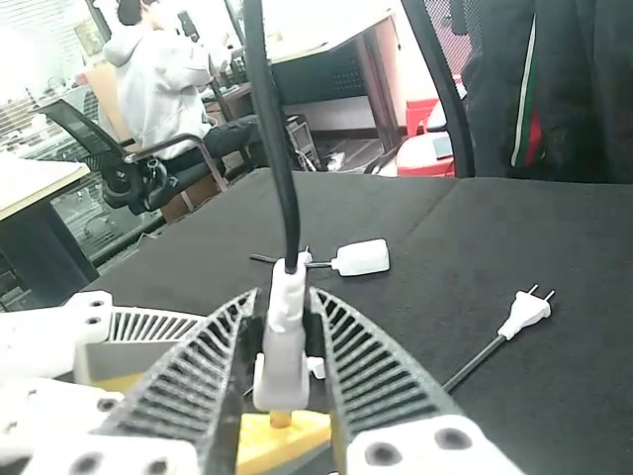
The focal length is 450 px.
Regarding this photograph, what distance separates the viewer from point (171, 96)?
1766mm

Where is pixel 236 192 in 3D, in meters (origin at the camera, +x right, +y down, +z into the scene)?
(-0.116, -0.060, 0.702)

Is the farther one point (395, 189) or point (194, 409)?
point (395, 189)

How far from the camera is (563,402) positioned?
26.1 cm

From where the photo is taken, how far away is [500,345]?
0.306 meters

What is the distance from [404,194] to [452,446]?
0.463 meters

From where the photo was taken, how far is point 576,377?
270 millimetres

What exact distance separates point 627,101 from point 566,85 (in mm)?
70

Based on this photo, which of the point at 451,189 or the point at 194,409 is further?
the point at 451,189

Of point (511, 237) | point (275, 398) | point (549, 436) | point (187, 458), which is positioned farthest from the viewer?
point (511, 237)

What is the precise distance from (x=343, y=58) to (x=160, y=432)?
7.212 feet

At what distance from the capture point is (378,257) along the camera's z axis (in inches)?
16.40

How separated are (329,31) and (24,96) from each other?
1.733 m

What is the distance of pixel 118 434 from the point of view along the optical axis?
0.078 metres

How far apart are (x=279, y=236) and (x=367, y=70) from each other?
5.748 ft

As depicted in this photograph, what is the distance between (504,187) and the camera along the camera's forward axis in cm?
46.9

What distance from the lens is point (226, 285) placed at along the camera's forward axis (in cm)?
48.5

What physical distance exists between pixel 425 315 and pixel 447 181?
21.9 cm

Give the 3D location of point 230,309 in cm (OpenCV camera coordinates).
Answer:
(-2.0, 2.0, 11.4)

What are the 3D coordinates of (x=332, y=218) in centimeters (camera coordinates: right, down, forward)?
(2.6, -1.5, 53.2)

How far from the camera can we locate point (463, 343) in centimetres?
31.7

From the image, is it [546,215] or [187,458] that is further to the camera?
[546,215]

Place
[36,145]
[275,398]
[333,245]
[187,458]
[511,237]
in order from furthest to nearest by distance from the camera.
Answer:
[36,145] → [333,245] → [511,237] → [275,398] → [187,458]
